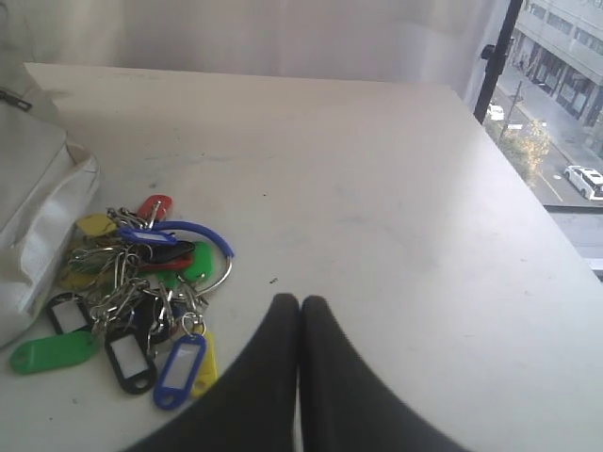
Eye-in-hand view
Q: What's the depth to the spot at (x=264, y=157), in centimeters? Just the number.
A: 50.6
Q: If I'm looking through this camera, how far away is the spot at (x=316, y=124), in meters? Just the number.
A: 0.581
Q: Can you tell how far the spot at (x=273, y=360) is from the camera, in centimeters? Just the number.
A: 8.4
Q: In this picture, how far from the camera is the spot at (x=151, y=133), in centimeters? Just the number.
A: 53.6
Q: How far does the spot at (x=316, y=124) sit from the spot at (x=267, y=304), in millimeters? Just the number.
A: 304
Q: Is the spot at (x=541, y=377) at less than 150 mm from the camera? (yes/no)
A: No.
